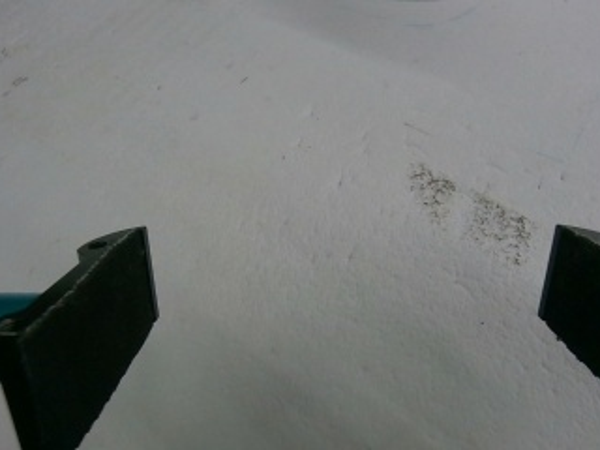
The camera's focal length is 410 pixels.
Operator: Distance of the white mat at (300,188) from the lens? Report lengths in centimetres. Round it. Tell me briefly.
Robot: It's 17 cm away.
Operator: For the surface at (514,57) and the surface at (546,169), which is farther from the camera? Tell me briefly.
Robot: The more distant is the surface at (514,57).
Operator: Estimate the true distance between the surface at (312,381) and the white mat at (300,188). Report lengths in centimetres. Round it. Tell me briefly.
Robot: Looks like 8 cm.
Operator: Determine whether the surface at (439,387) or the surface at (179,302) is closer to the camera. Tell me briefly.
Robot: The surface at (439,387), I think.
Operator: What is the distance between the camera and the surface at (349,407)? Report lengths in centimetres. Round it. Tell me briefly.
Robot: 12 cm, roughly.
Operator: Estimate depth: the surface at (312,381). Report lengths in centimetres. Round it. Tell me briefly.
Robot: Close to 13 cm.
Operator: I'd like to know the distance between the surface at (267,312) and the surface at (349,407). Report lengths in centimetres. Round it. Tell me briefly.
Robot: The distance is about 4 cm.
